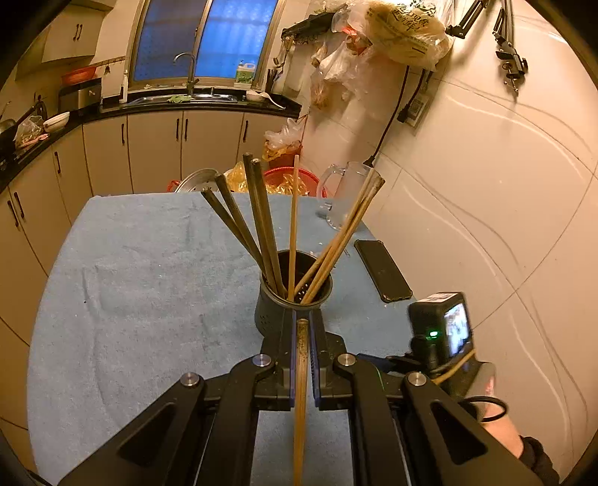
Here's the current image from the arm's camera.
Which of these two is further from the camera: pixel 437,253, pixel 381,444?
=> Pixel 437,253
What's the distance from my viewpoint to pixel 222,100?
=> 115.7 centimeters
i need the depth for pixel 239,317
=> 30.1 centimeters
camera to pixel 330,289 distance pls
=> 25.0 centimeters
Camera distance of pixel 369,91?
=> 51.6 centimeters
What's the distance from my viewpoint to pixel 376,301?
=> 39.2 centimeters
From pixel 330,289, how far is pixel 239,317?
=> 13.6 centimeters
